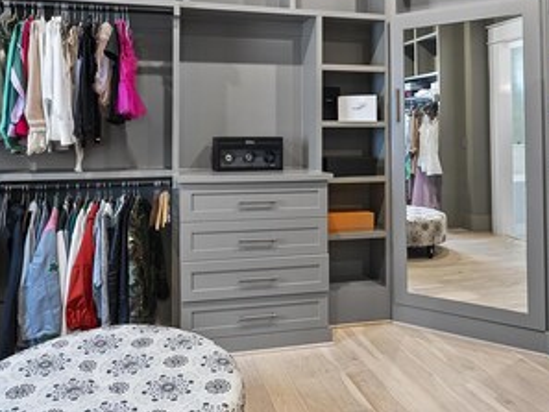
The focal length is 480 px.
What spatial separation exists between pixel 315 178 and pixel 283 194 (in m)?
0.19

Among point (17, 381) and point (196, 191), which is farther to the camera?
point (196, 191)

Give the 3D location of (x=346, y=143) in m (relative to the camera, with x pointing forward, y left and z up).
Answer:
(3.08, -0.46, 0.43)

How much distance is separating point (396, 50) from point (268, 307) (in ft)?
5.42

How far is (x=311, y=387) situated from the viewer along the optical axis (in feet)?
7.59

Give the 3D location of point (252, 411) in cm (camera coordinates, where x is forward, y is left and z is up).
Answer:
(211, 10, -81)

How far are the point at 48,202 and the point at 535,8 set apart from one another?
2.73 m

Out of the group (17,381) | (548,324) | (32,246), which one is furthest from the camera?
(548,324)

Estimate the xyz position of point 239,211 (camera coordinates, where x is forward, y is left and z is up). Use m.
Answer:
(2.52, 0.19, -0.01)

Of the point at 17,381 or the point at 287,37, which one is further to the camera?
the point at 287,37

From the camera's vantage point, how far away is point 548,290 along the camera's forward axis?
104 inches

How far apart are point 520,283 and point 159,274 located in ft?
6.21

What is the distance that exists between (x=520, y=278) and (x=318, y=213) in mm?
1112

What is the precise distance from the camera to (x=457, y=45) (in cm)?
264

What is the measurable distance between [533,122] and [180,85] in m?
1.91

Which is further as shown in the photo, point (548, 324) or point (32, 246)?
point (548, 324)

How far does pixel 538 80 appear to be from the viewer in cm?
248

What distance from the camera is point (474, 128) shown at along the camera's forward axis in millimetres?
2663

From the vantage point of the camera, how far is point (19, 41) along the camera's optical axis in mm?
2125

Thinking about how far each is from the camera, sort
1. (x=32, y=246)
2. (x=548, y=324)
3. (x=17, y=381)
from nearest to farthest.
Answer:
(x=17, y=381), (x=32, y=246), (x=548, y=324)

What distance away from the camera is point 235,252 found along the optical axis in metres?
2.54

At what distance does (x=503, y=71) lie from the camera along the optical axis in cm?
258

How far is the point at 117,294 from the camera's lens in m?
2.37
